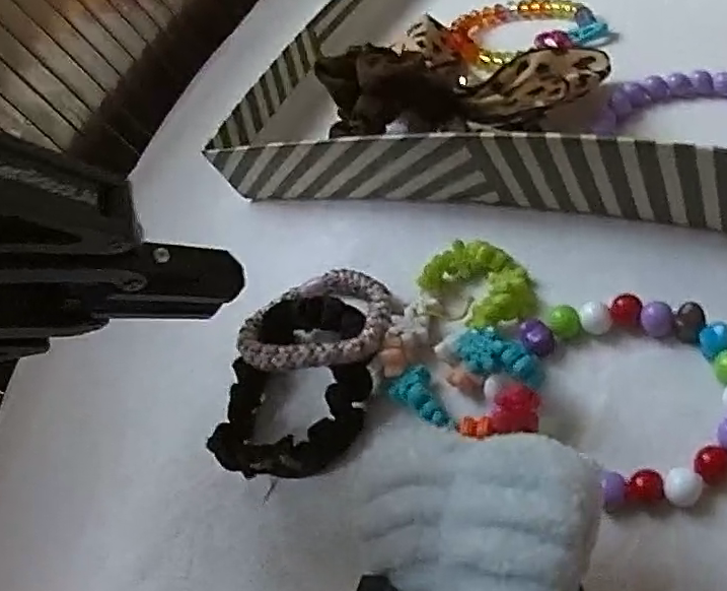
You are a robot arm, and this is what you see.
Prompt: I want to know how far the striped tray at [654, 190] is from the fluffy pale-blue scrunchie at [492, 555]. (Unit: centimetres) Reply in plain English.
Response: As the crow flies, the striped tray at [654, 190] to the fluffy pale-blue scrunchie at [492, 555] is 11.9 cm.

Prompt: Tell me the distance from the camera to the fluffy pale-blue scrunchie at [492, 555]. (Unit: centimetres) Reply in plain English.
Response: The fluffy pale-blue scrunchie at [492, 555] sits 9.8 cm from the camera.

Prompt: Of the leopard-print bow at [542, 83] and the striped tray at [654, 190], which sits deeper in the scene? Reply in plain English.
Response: Of the two, the leopard-print bow at [542, 83] and the striped tray at [654, 190], the farther is the leopard-print bow.

